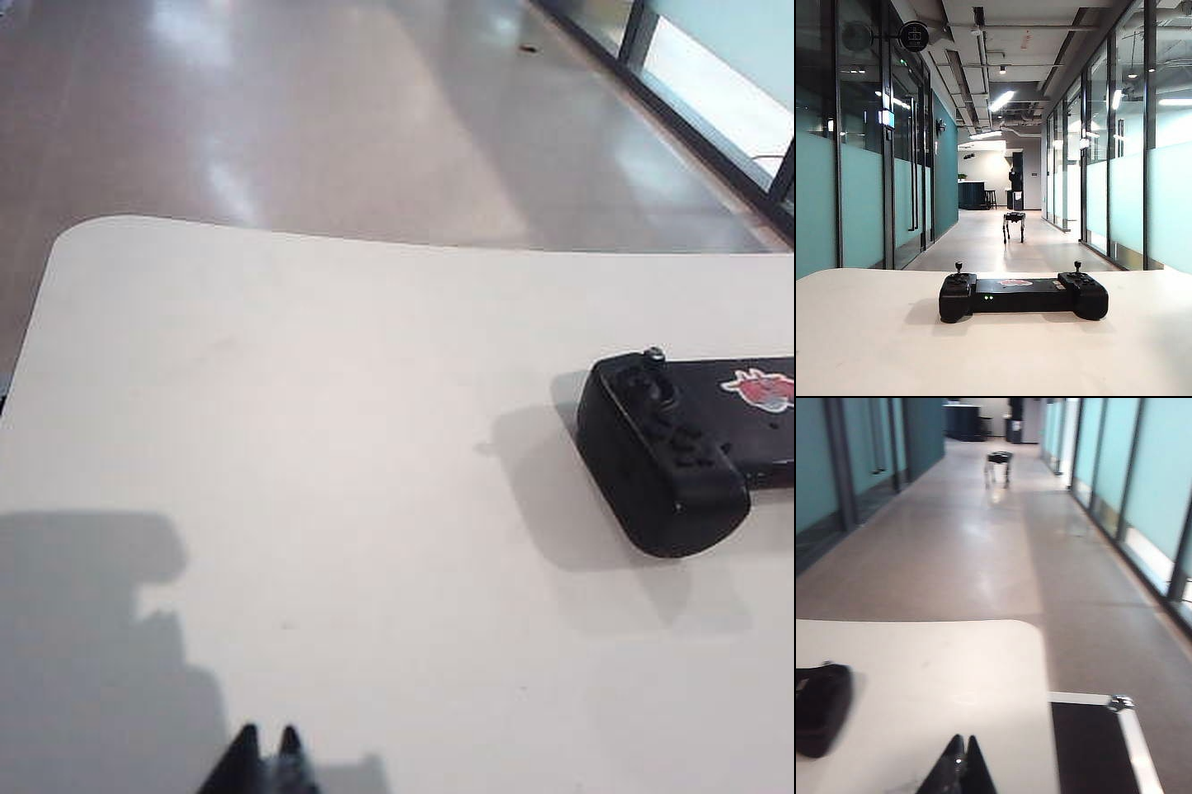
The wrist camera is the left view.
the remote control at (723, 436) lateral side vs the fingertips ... Right
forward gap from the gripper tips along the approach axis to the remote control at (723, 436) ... 27.6 cm
